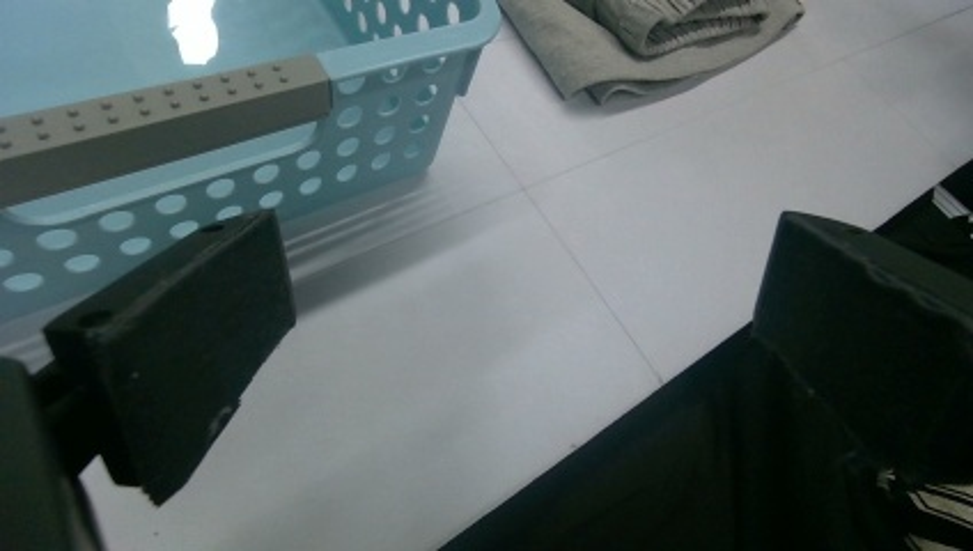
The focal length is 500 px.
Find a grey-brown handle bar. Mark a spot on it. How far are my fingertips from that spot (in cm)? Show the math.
Where the fingertips would meet: pixel (508, 254), depth ≈ 10.8 cm
Grey-brown handle bar: pixel (161, 113), depth ≈ 11.3 cm
Forward = object depth - fingertip depth = 11.3 - 10.8 = 0.5 cm
Right of the fingertips ≈ -7.9 cm
Down from the fingertips ≈ -3.2 cm
Distance = √(forward² + right² + down²) = √(0.5² + (-7.9)² + (-3.2)²) = 8.5 cm
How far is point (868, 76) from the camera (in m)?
0.36
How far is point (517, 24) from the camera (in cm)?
28.2
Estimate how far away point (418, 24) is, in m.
0.19
